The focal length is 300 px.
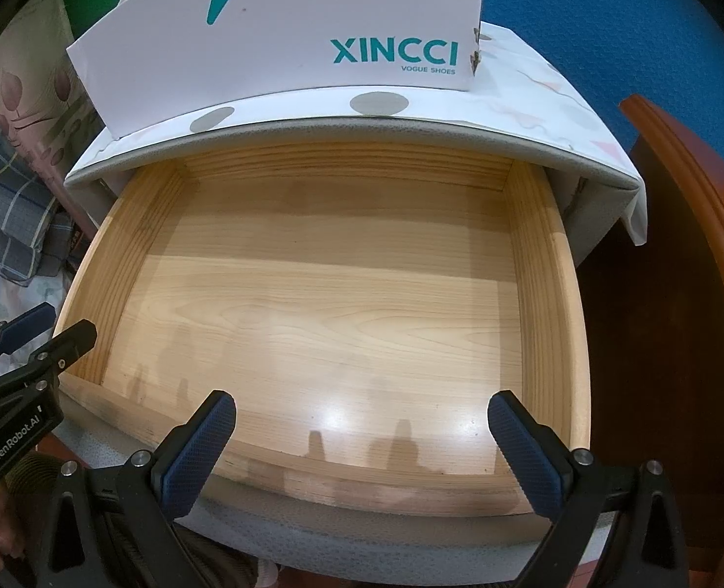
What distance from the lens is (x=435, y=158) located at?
0.27m

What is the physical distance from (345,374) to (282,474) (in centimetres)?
9.7

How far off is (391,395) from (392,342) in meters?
0.04

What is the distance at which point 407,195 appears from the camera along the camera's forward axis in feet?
0.95

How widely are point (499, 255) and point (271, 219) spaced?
0.729ft

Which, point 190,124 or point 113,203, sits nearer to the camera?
point 190,124

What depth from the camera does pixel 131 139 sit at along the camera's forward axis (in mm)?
163

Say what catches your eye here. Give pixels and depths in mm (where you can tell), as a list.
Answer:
- pale wooden drawer (549, 287): 178 mm
- white XINCCI shoe box (285, 47)

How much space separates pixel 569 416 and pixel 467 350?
0.326 feet

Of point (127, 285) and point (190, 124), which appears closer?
point (190, 124)

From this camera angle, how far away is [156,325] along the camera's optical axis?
241 millimetres

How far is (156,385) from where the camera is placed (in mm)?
215

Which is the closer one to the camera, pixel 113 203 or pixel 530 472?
pixel 530 472

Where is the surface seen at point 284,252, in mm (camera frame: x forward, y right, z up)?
(268, -71, 38)

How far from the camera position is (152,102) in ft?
0.49

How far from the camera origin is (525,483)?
66mm

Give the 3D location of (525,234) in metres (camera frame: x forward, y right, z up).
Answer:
(0.227, 0.139, 0.052)

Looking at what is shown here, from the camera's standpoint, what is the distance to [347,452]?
0.19 meters
